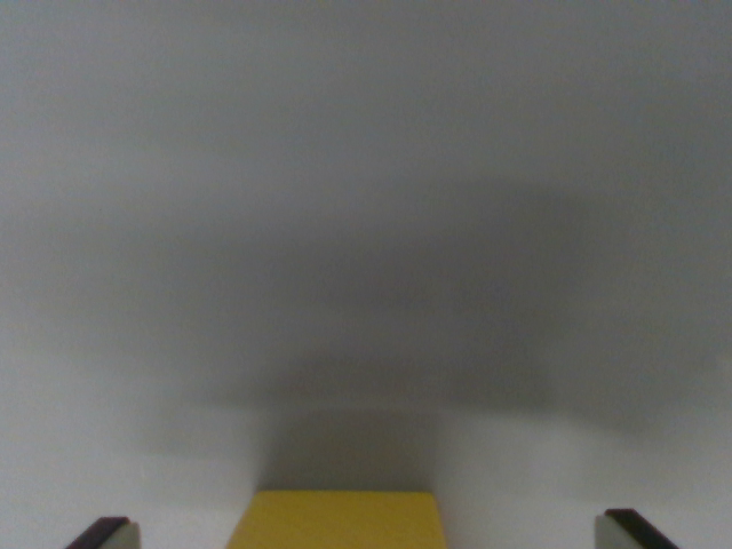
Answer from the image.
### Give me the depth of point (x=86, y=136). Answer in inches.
Somewhere near 6.4 inches.

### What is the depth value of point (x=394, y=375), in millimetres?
Somewhere near 165 millimetres.

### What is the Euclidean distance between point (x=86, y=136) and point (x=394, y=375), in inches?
Roughly 3.5 inches.

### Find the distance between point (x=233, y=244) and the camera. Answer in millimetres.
About 163 millimetres from the camera.

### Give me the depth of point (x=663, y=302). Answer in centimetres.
Its depth is about 16.4 centimetres.

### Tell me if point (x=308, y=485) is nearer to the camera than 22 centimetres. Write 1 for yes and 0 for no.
1

